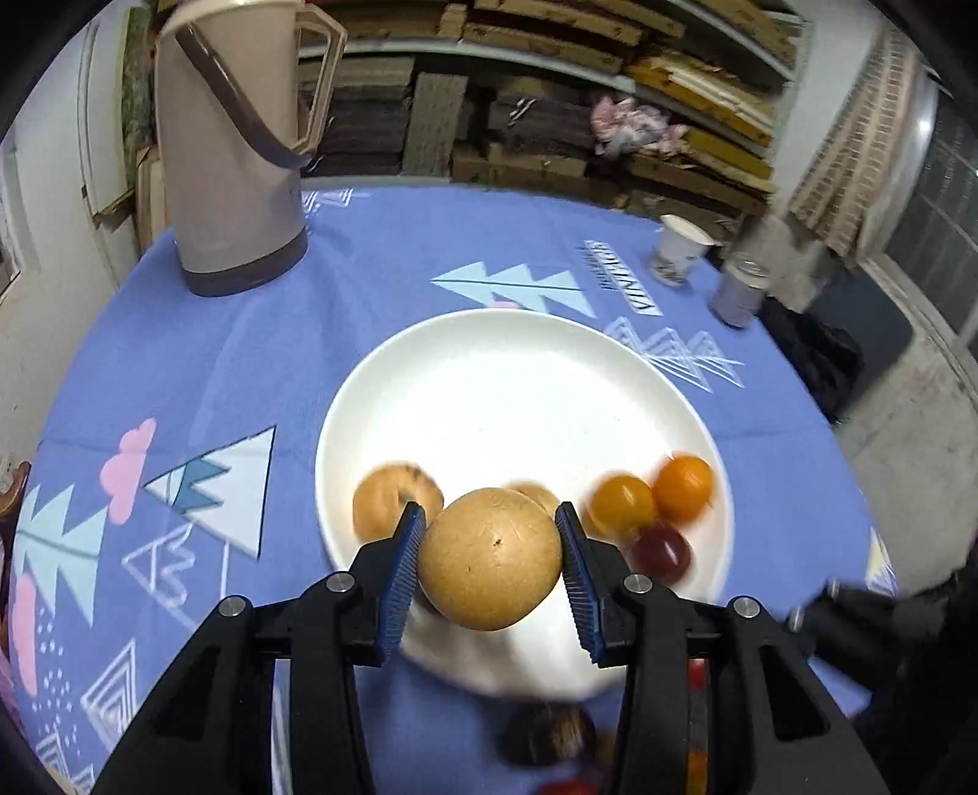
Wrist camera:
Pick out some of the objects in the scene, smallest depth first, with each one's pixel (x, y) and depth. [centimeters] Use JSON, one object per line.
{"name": "dark red fruit", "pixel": [660, 552], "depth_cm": 17.3}
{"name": "orange fruit", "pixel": [621, 504], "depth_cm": 19.2}
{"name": "orange fruit", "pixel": [683, 488], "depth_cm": 19.2}
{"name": "white plate", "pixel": [477, 399], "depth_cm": 25.8}
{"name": "silver can", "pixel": [744, 284], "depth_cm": 37.1}
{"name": "white paper cup", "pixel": [681, 242], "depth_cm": 39.6}
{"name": "pink floral cloth", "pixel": [623, 127], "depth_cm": 92.4}

